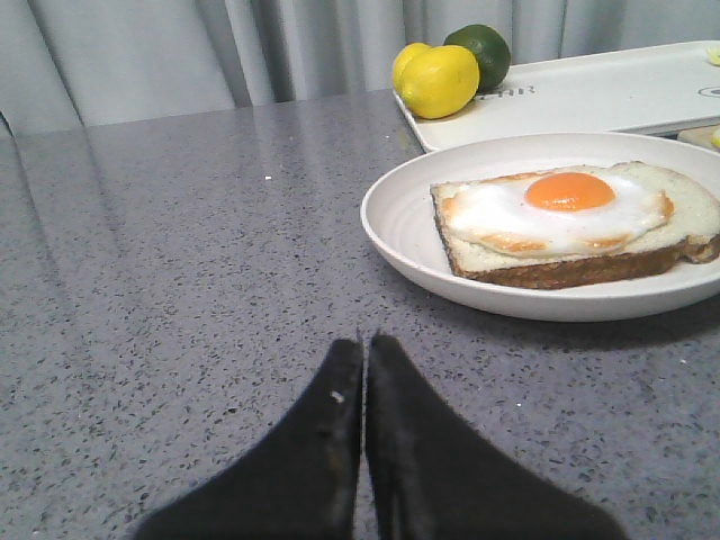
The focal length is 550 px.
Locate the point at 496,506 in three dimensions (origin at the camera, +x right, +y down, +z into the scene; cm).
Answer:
(1.5, 2.9, 6.1)

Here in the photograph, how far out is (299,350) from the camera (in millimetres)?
238

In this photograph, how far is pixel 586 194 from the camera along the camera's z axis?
0.275 metres

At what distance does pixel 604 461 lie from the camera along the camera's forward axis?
171 millimetres

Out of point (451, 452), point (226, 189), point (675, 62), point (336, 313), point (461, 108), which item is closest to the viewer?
point (451, 452)

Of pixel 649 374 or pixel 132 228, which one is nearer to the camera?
pixel 649 374

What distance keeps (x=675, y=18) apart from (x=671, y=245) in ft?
1.958

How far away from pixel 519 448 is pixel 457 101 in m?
0.383

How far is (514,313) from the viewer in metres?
0.217

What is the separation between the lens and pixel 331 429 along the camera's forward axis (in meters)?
0.082

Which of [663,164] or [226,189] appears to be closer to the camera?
[663,164]

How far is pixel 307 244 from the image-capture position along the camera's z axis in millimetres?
328

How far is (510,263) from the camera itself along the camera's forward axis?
0.803 ft

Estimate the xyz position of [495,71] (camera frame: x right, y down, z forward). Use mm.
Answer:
(136, -176, 562)

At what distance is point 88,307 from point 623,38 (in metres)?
0.709

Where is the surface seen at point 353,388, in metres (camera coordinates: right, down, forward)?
(-0.001, 0.026, 0.098)

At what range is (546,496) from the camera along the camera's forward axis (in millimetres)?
63

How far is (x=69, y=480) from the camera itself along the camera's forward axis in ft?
0.628

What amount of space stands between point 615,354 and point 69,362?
23.5 cm

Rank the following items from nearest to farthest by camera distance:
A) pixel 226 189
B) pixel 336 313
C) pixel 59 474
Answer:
pixel 59 474, pixel 336 313, pixel 226 189

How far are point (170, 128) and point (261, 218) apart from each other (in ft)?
1.067

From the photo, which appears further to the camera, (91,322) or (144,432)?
(91,322)
